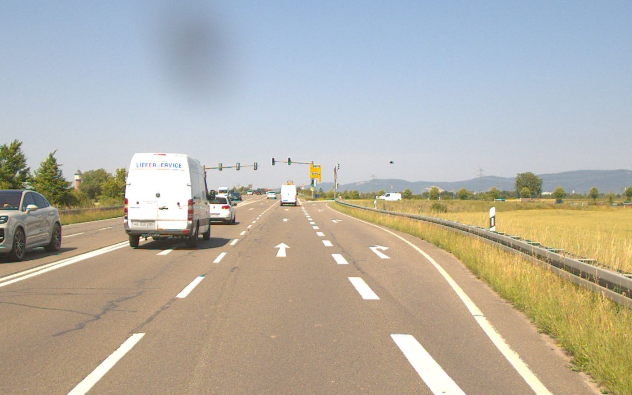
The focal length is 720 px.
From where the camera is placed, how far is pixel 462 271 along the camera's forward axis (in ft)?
50.0

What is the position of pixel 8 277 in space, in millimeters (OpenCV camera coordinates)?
(-5570, 1382, 13219)

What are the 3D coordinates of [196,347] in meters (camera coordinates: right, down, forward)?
(-1.22, 1.47, 7.45)

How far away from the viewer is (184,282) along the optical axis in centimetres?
1277

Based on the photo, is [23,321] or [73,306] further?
[73,306]

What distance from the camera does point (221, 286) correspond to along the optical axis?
40.3 feet

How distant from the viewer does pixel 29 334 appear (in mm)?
8012

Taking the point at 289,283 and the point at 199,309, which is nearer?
the point at 199,309

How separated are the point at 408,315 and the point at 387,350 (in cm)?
217

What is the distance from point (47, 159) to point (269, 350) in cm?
5780

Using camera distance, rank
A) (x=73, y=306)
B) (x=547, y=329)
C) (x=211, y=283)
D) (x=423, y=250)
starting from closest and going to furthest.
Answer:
(x=547, y=329), (x=73, y=306), (x=211, y=283), (x=423, y=250)

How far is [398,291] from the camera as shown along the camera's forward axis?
11970 millimetres

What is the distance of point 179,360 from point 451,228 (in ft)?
54.1

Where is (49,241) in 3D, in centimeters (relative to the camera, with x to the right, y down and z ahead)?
(-709, 111, 1939)

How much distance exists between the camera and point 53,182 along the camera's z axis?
59994mm

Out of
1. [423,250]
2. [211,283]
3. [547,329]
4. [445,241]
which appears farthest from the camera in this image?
[445,241]

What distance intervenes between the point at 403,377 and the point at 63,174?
59386 millimetres

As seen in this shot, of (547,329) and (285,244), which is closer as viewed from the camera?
(547,329)

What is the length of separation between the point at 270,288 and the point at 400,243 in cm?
1236

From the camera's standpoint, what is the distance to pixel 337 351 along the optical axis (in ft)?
24.0

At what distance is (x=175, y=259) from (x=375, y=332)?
9.96 meters

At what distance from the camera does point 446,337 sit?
797 centimetres

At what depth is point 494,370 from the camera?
21.6 feet
